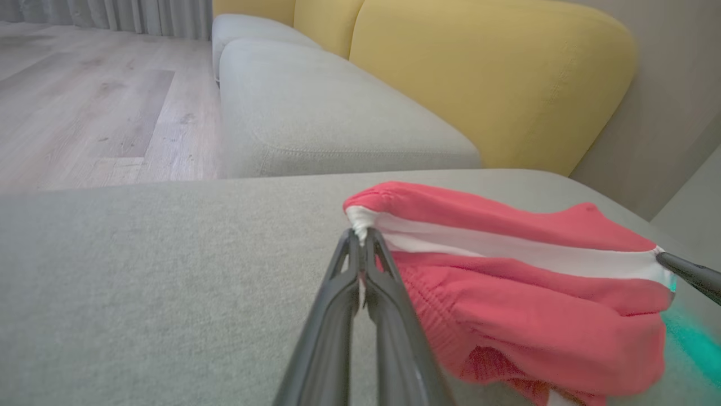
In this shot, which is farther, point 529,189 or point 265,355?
point 529,189

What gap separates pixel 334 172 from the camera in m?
0.495

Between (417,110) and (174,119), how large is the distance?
107.8 cm

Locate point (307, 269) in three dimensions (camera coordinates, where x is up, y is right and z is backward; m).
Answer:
(-0.039, -0.038, -0.199)

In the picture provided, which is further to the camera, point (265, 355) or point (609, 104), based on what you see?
point (609, 104)

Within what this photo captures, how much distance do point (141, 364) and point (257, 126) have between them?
1.463ft

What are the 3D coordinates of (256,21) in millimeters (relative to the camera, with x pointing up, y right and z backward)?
(1292, -697, -1794)

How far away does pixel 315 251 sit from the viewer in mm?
215

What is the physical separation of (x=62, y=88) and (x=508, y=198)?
75.32 inches

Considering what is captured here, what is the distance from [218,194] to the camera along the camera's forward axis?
0.867 feet

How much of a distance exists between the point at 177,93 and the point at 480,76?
4.939ft

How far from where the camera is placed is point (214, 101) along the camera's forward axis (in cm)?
144.7

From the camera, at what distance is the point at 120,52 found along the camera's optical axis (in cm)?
184.3

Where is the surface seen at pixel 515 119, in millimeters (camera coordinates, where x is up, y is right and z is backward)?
(228, 368, -647)

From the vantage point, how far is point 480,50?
71.2cm

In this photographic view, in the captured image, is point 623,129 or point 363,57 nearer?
point 623,129

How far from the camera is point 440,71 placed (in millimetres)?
843

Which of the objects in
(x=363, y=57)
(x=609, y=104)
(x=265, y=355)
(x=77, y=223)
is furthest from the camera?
(x=363, y=57)

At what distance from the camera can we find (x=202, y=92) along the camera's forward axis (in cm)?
153.0

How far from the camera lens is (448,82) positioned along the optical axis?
81.5cm

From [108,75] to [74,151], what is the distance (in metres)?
0.934

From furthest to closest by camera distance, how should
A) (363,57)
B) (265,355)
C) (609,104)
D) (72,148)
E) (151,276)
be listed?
(363,57)
(72,148)
(609,104)
(151,276)
(265,355)

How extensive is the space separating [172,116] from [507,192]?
1.399 metres
